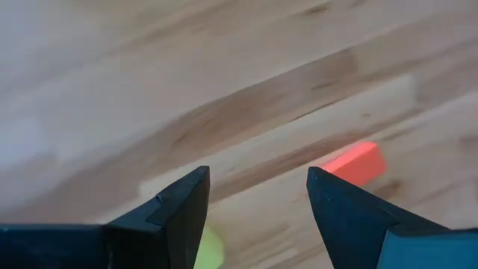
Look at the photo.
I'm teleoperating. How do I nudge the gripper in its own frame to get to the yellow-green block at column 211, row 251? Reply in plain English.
That's 0.038 m left, 0.123 m down and 0.080 m forward.

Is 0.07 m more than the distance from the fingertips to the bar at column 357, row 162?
No.

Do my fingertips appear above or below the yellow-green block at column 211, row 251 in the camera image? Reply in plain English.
The fingertips appear above the yellow-green block at column 211, row 251 in the camera image.

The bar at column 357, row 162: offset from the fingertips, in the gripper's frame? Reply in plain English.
In the end effector's own frame, reaching the bar at column 357, row 162 takes a move of 0.098 m right, 0.044 m down and 0.107 m forward.

